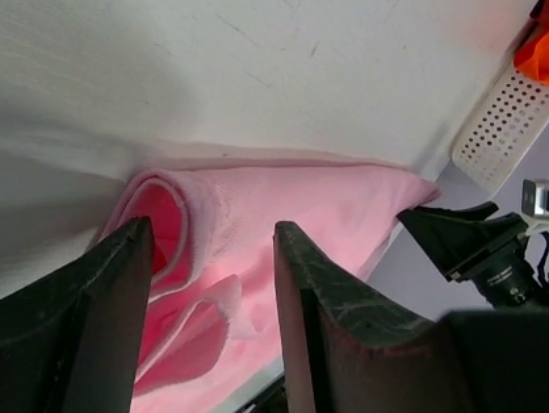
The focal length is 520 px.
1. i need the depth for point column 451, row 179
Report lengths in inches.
37.9 inches.
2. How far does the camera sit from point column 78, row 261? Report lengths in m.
0.107 meters.
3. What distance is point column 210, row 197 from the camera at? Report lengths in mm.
158 millimeters.
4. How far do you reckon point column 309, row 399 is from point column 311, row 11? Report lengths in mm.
128 millimeters.
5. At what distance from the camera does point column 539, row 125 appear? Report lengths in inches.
27.8 inches.
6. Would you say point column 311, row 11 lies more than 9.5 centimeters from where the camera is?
Yes.
